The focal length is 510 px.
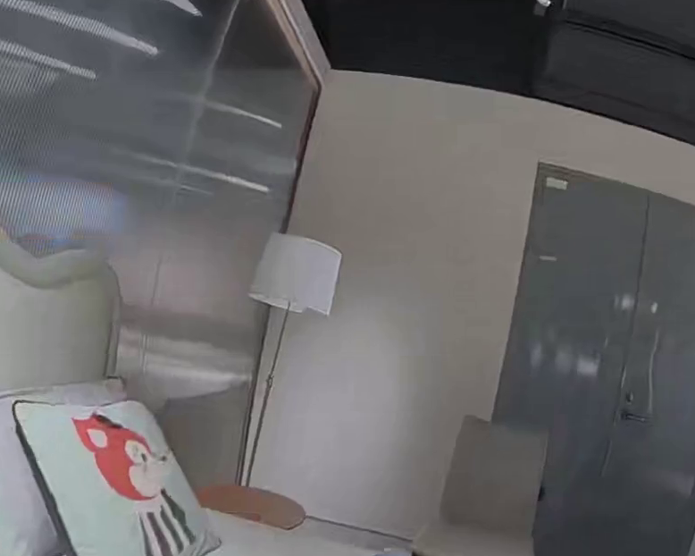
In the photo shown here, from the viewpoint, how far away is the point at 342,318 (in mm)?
2885

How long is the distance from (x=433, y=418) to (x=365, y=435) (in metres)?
0.394

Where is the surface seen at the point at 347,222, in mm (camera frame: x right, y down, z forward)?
(-5, -329, 2994)

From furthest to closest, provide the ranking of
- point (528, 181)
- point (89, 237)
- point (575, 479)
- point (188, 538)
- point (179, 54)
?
point (528, 181), point (575, 479), point (179, 54), point (89, 237), point (188, 538)

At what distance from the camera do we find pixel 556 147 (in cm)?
286.2

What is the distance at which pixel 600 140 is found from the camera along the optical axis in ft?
9.262

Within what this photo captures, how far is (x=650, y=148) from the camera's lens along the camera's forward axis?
276.2 cm

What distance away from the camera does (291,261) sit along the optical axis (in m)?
2.150

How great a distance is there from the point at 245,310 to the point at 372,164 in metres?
1.161

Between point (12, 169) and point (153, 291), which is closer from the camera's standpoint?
point (12, 169)

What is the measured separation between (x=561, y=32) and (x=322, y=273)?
1.722 m

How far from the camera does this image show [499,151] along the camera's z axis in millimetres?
2919

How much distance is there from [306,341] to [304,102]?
1.433m

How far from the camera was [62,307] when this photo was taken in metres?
1.214

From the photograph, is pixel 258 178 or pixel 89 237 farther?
pixel 258 178

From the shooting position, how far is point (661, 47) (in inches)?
82.55

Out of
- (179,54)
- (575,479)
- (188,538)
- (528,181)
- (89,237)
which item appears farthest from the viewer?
(528,181)

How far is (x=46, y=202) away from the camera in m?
1.190

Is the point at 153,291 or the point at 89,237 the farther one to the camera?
the point at 153,291

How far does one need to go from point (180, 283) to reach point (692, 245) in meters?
2.793

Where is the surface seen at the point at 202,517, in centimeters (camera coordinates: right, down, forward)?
(-34.3, 52.3, 103.6)

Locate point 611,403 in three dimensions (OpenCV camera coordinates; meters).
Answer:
(1.493, 0.655, 2.548)

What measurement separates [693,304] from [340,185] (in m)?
2.212
